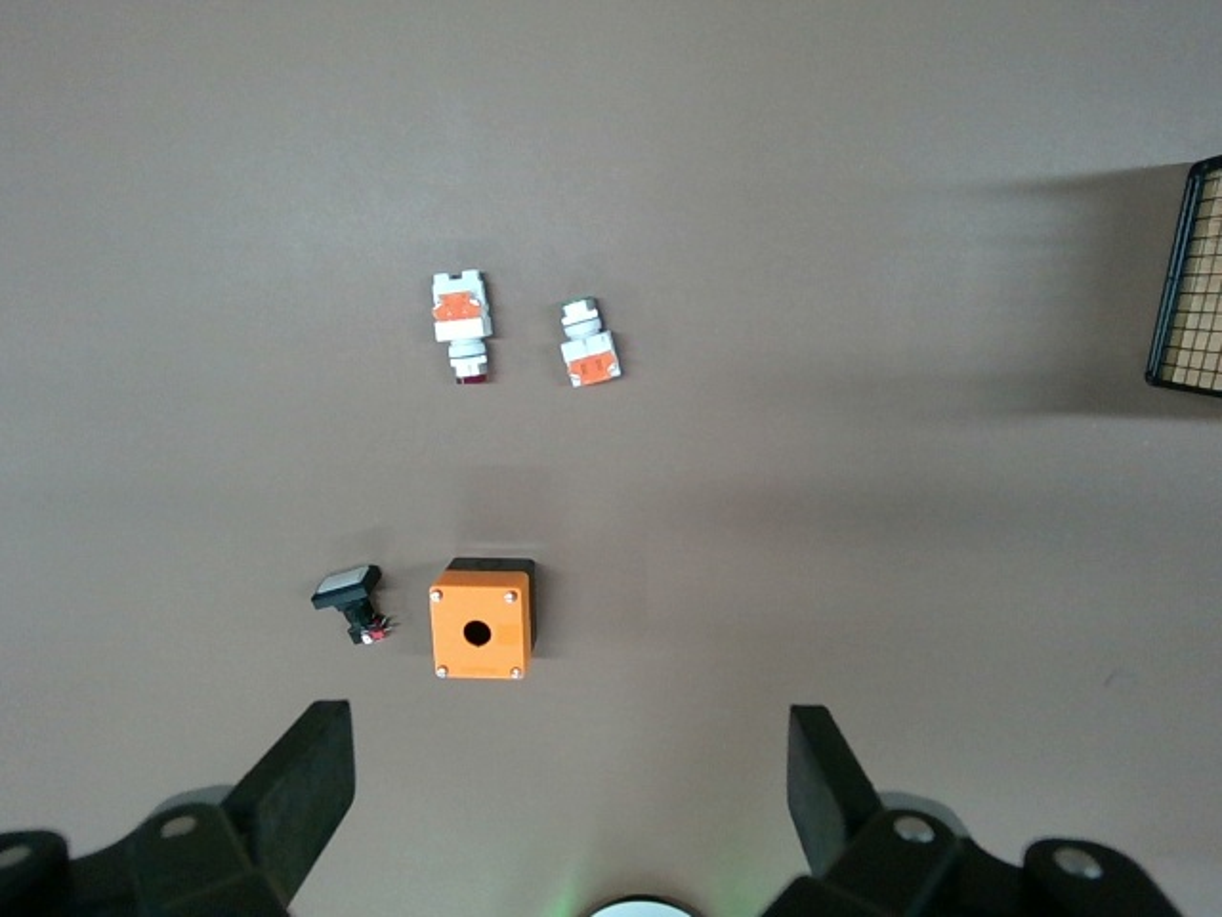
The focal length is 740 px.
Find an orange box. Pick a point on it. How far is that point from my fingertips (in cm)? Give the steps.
Where the fingertips would meet: pixel (570, 746), depth ≈ 16.4 cm
Orange box: pixel (482, 602), depth ≈ 56.6 cm
Forward = object depth − fingertip depth = 56.6 − 16.4 = 40.2 cm
Right of the fingertips ≈ -9.3 cm
Down from the fingertips ≈ 4.2 cm
Distance = √(forward² + right² + down²) = √(40.2² + (-9.3)² + 4.2²) = 41.5 cm
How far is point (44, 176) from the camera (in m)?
0.57
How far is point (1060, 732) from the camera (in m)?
0.63
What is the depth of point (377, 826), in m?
0.69
